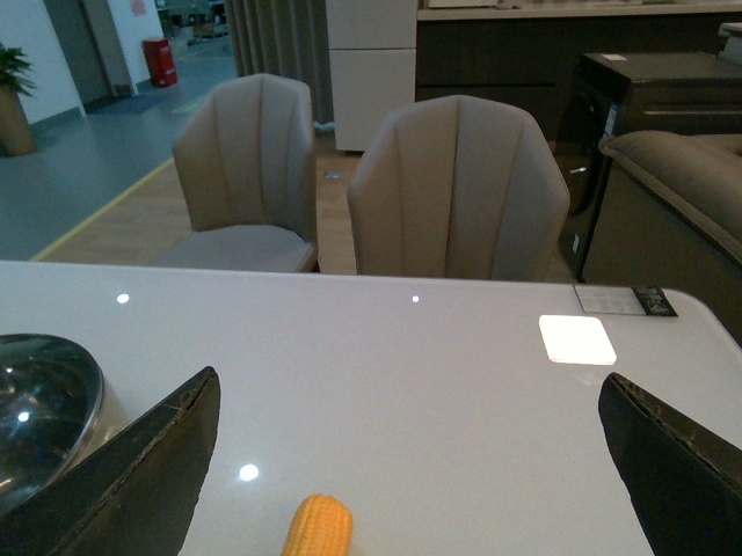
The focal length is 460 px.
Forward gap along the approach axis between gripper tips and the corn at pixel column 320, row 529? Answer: 0.149 m
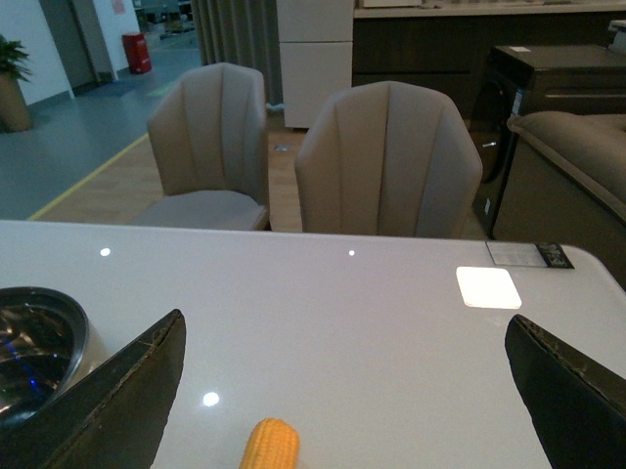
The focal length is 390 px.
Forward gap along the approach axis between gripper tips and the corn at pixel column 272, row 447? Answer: 0.150 m
